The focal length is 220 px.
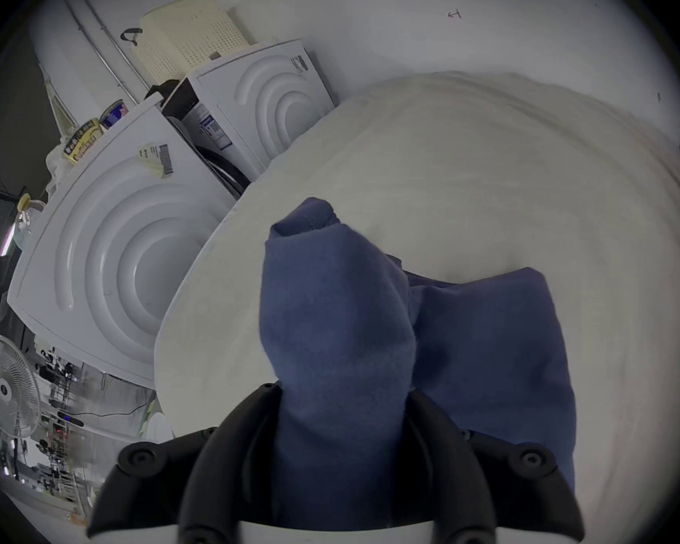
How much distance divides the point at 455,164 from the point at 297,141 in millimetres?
411

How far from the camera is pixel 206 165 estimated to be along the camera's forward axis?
17.25 inches

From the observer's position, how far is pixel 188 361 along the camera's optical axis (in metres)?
0.231

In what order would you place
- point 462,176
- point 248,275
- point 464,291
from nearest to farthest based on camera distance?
point 464,291
point 462,176
point 248,275

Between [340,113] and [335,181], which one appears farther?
[340,113]

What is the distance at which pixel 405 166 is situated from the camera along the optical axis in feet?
0.832

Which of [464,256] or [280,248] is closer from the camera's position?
[280,248]

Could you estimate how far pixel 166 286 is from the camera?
1.313 feet

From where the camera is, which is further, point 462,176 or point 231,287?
point 231,287

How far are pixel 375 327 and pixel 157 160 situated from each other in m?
0.548

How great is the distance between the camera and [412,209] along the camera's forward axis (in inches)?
8.29

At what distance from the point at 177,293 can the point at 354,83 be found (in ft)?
3.501

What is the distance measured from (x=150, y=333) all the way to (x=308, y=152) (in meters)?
0.528

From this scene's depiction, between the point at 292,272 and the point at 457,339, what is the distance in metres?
0.111

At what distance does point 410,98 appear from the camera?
15.80 inches

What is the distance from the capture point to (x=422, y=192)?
0.218 m

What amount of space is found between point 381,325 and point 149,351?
0.558 metres

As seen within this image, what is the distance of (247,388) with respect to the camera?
17.6 centimetres

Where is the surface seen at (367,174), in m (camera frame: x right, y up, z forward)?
(0.037, 0.128, 0.274)

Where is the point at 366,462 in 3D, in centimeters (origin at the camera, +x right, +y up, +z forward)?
(1.0, -6.7, 5.9)

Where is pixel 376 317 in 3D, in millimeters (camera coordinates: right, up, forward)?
(13, -16, 74)

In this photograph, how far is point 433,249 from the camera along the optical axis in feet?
0.579

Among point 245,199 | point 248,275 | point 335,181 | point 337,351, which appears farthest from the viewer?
point 245,199
